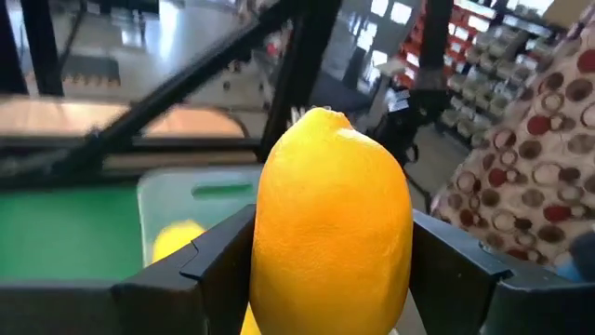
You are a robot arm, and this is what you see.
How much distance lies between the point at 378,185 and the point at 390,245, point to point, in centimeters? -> About 1.5 cm.
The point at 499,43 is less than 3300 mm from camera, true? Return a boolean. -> true
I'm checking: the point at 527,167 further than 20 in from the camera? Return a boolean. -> true
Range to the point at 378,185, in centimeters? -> Roughly 7.7 cm.
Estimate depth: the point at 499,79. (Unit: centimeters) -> Roughly 220.5 cm from the viewpoint.
